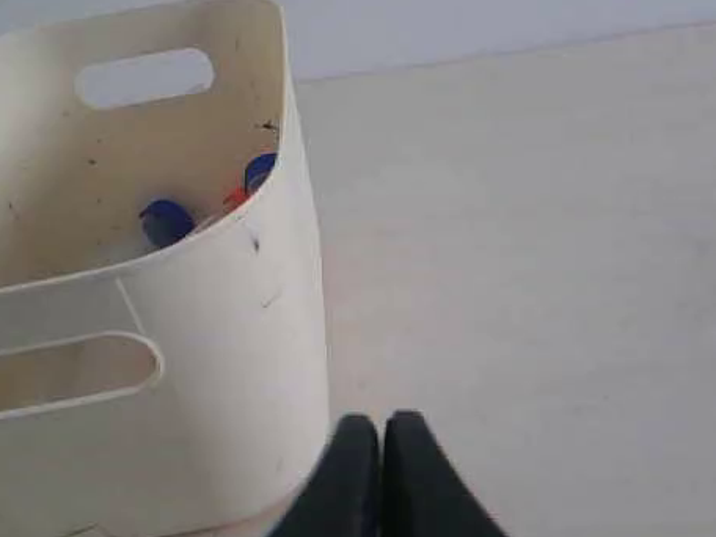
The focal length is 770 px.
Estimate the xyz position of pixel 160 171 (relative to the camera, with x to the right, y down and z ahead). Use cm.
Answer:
(-11.9, -5.9, 47.5)

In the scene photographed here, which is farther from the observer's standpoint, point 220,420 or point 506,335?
point 506,335

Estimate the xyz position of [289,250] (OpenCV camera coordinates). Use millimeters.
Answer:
(-23, -6, 258)

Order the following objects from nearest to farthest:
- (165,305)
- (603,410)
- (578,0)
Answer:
(165,305) → (603,410) → (578,0)

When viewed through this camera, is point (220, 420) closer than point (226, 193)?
Yes

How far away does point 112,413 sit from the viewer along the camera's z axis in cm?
26.3

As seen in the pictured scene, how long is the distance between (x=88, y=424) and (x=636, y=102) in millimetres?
431

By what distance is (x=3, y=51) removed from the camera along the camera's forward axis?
0.417 meters

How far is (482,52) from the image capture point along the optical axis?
64.4 cm

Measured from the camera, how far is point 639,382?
13.29 inches

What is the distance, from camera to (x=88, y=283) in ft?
0.761

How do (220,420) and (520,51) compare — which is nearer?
(220,420)

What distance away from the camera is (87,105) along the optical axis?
0.448 m

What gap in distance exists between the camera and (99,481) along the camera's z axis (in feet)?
0.928

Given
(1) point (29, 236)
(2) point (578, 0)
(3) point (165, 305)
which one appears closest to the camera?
(3) point (165, 305)

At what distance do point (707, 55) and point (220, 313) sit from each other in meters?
0.475

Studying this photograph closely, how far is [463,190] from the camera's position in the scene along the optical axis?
488mm

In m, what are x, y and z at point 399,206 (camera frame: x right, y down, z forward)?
(0.026, -0.039, 0.487)

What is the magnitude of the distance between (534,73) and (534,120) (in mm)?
79

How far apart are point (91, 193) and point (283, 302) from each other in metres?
0.250

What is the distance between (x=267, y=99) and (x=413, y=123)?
165mm

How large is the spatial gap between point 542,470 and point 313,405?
96 mm

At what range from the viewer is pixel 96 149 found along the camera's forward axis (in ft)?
1.516
